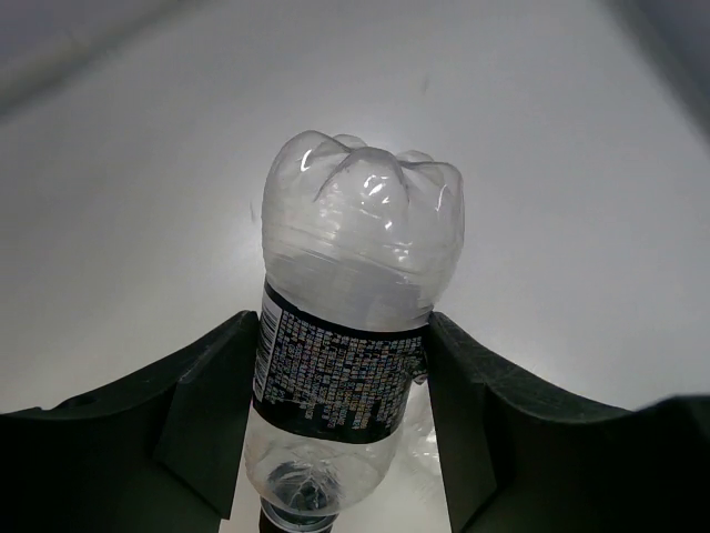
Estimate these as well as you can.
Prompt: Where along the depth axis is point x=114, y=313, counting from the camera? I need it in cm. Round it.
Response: Roughly 35cm.

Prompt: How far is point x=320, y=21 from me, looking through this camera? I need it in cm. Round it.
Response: Roughly 41cm.

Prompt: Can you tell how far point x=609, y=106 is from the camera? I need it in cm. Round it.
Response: Roughly 45cm.

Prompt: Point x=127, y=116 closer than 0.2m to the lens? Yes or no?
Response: No.

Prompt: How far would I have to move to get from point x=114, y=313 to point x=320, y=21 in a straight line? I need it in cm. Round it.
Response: Roughly 32cm.

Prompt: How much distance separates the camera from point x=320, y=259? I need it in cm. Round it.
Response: Roughly 12cm.

